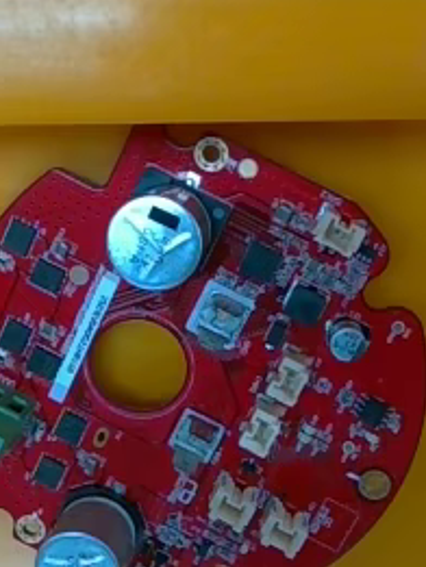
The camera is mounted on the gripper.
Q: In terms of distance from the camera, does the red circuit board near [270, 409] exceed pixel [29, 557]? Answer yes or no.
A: no
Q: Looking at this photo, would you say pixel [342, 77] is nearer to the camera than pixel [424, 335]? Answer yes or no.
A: yes
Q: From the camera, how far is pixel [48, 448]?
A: 0.169 m
